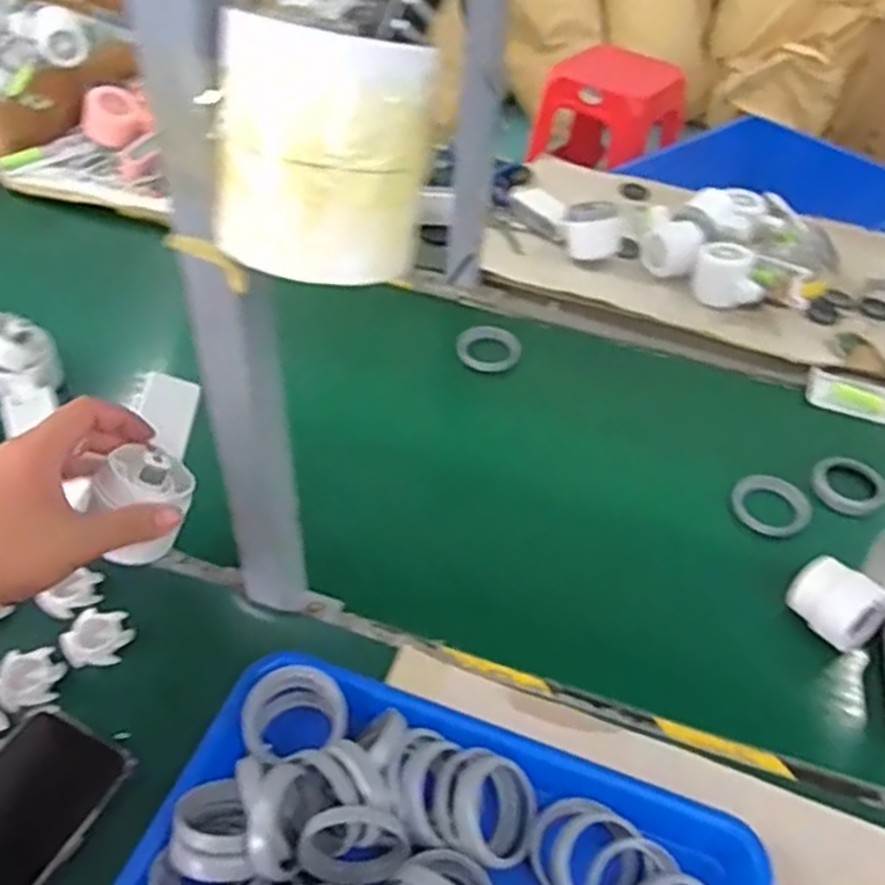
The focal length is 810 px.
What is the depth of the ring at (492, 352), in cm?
80.1
